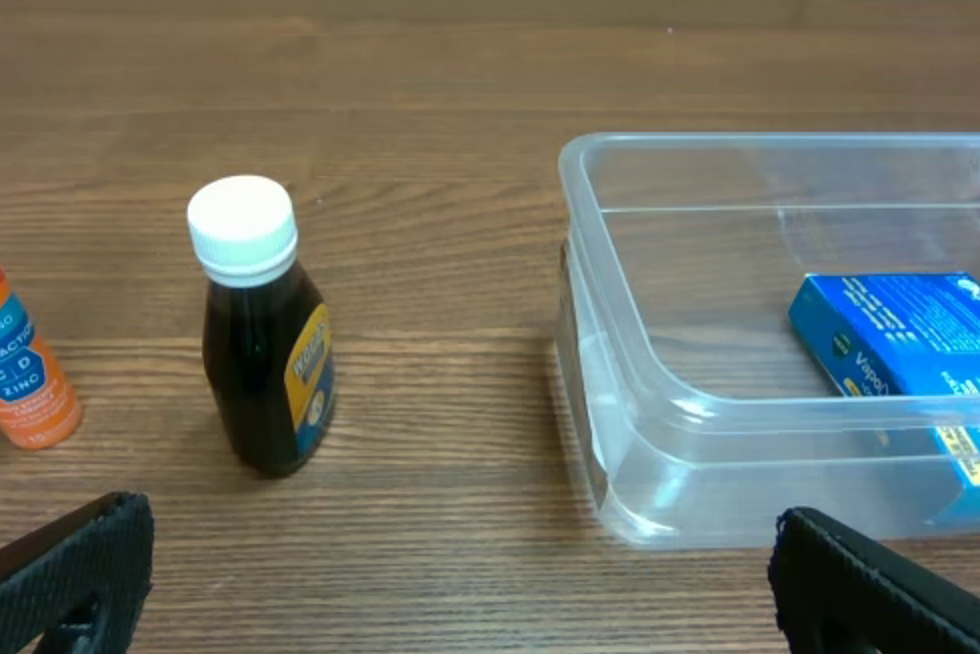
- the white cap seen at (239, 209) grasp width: 3 centimetres.
